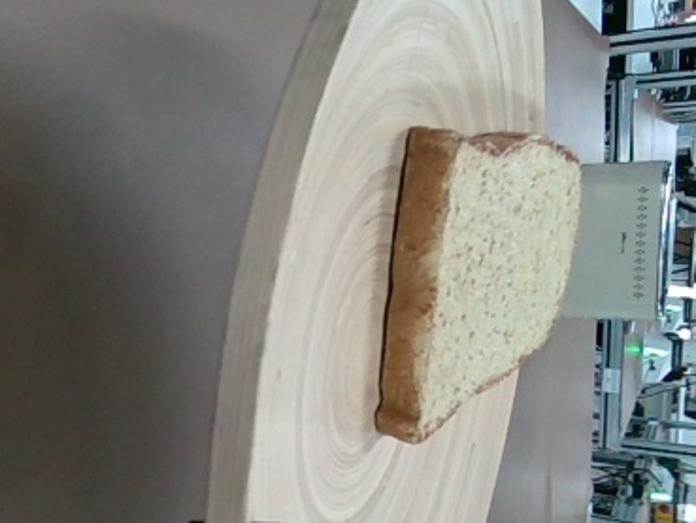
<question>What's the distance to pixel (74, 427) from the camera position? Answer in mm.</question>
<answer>313 millimetres</answer>
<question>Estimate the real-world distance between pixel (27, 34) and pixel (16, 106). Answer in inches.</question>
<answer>1.2 inches</answer>
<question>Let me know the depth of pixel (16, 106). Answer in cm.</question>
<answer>28.7 centimetres</answer>
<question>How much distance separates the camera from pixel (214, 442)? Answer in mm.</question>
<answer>126 millimetres</answer>
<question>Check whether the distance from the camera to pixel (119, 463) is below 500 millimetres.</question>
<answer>yes</answer>
